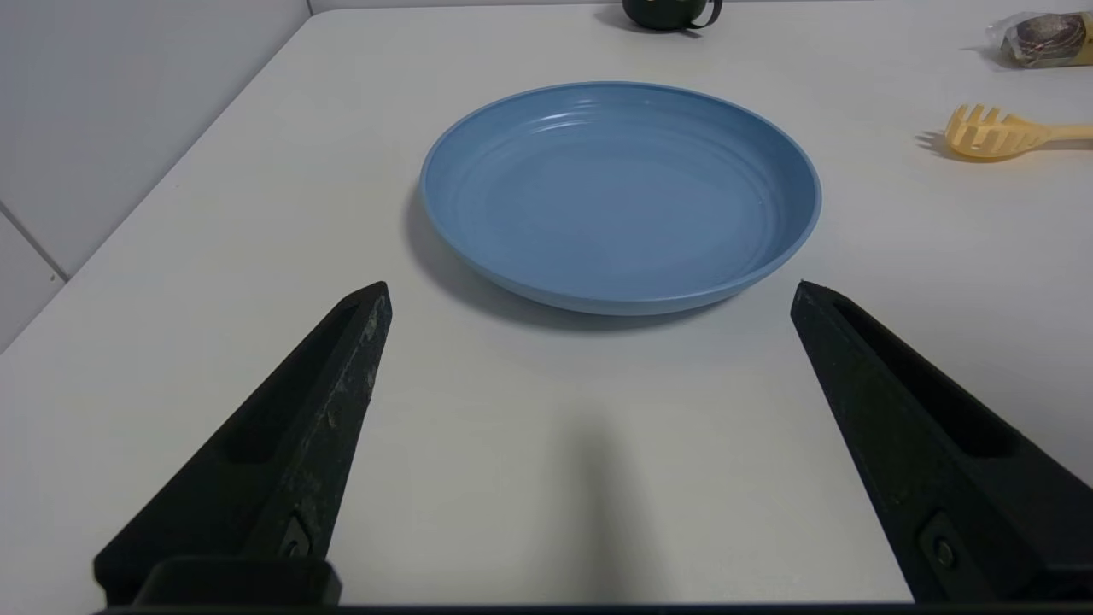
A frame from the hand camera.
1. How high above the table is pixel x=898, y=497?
9.2 centimeters
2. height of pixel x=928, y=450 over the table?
10.3 centimeters
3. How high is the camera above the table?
17.4 centimeters
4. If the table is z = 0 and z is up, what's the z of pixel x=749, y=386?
0.0 centimeters
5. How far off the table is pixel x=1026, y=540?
11.0 centimeters
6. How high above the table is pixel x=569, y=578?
0.0 centimeters
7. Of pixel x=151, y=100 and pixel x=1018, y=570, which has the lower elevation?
pixel x=151, y=100
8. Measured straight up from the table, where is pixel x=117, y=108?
4.4 centimeters
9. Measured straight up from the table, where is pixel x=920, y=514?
9.5 centimeters
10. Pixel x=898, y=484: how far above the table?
9.3 centimeters
